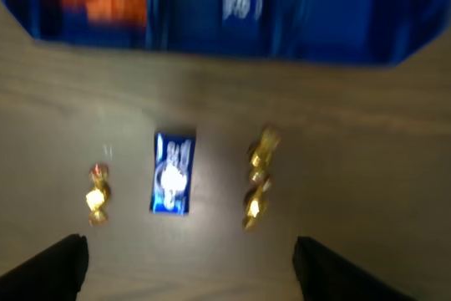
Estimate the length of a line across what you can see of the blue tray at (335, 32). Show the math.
Physical size ≈ 29.8 cm
Opposite edges: (28, 32), (440, 32)
Apparent size = 440 - 28 = 412 px
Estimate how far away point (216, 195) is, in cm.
28.3
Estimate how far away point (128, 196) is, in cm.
28.1
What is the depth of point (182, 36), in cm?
23.7
